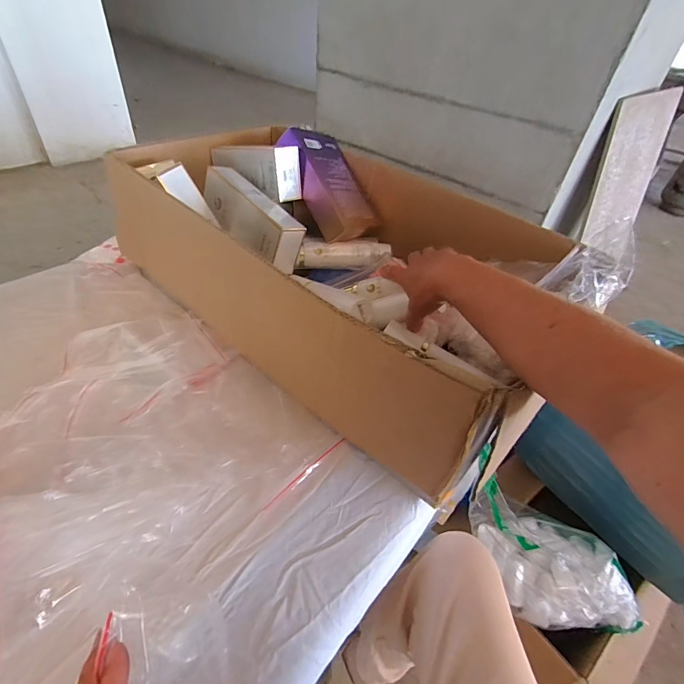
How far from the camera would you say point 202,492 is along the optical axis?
43.1 centimetres

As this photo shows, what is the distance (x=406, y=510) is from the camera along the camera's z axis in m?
0.454

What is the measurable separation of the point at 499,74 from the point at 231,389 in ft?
2.316

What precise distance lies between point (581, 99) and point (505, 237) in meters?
0.257

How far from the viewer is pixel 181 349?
20.68 inches

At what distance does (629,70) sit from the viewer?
2.934 feet

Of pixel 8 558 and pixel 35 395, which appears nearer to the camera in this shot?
pixel 8 558

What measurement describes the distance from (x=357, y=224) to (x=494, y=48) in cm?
38.1

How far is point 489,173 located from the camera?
0.736 meters

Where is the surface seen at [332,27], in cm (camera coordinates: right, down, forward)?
(-2.1, -67.0, 80.6)

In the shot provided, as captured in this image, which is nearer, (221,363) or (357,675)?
(221,363)

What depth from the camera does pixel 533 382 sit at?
30.7 cm

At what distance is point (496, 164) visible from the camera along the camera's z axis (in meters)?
0.719

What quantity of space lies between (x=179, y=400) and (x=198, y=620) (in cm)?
23.4

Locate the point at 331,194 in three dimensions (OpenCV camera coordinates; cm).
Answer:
(-1.8, -24.4, 62.7)

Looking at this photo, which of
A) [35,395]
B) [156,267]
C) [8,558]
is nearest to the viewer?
[8,558]

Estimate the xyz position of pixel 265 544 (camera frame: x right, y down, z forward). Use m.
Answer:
(-0.081, 0.216, 0.404)

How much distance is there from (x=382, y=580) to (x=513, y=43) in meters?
0.830

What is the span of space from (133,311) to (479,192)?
2.264ft

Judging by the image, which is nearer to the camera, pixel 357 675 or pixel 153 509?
pixel 153 509

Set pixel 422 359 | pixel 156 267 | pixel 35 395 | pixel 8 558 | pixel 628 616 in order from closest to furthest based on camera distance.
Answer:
pixel 422 359 → pixel 8 558 → pixel 35 395 → pixel 156 267 → pixel 628 616

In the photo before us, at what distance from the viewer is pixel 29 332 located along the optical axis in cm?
63.2

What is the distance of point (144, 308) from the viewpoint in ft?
2.161
